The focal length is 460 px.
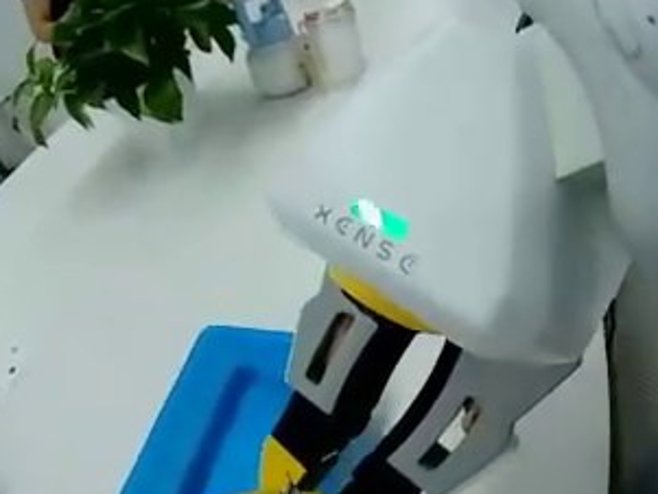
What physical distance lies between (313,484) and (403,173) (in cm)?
13.6

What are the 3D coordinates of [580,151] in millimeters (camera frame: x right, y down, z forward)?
(36, -14, 58)

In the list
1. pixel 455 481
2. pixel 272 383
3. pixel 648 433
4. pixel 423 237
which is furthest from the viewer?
pixel 272 383

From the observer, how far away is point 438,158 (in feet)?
0.210

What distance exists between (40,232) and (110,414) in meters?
0.425

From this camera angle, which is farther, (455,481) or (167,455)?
(167,455)

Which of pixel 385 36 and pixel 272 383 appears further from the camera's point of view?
pixel 385 36

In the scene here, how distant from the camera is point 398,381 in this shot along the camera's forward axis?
32.9cm

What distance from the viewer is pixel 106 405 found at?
371mm

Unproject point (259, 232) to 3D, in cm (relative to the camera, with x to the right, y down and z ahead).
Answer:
(-7.5, -1.5, 49.5)

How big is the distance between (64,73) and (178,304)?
0.413 m

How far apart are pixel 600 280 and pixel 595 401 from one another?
263 mm

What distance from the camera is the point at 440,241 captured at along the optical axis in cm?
6.3

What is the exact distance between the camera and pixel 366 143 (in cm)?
6.8

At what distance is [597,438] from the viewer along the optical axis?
0.834ft

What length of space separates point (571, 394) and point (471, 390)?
0.219 meters

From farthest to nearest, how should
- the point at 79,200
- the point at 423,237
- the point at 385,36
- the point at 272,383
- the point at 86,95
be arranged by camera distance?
the point at 385,36 → the point at 79,200 → the point at 86,95 → the point at 272,383 → the point at 423,237

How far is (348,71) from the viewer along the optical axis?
27.57 inches

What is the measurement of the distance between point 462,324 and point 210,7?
67.0 cm

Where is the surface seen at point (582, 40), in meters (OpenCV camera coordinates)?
(0.035, -0.029, 0.052)

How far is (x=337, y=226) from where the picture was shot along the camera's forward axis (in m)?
0.069

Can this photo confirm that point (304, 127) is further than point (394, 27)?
No

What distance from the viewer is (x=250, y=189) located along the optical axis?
56.3 centimetres
